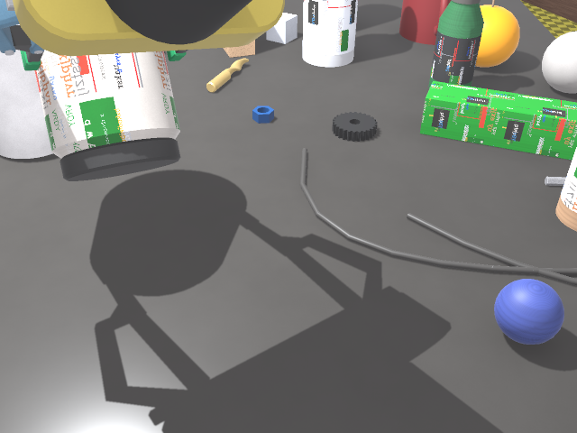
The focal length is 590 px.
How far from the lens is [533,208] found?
0.483 metres

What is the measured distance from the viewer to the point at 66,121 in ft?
1.199

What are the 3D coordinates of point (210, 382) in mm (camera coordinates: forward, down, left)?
(340, 96, 45)

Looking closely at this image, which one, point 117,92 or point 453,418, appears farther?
point 117,92

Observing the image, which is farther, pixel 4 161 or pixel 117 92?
pixel 4 161

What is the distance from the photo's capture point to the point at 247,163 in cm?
53.7

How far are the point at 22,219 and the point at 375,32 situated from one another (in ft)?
1.830

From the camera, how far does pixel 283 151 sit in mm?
556

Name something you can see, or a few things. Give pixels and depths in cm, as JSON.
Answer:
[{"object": "nut", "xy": [263, 115], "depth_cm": 59.5}, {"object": "ball", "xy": [529, 311], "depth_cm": 34.2}, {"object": "cube", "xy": [284, 29], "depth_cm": 77.5}, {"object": "jar", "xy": [108, 113], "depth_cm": 36.2}]

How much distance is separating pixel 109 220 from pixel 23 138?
5.37 inches

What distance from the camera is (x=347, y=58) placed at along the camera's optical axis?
2.380ft

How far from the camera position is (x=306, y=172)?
525mm

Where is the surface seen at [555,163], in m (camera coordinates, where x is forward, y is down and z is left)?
(0.542, -0.049, -0.246)

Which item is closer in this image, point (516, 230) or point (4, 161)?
point (516, 230)

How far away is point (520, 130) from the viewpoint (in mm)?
547

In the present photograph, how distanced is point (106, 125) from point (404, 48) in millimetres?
520

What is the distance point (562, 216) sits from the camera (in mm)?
467

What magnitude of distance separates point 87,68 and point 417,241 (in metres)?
0.262
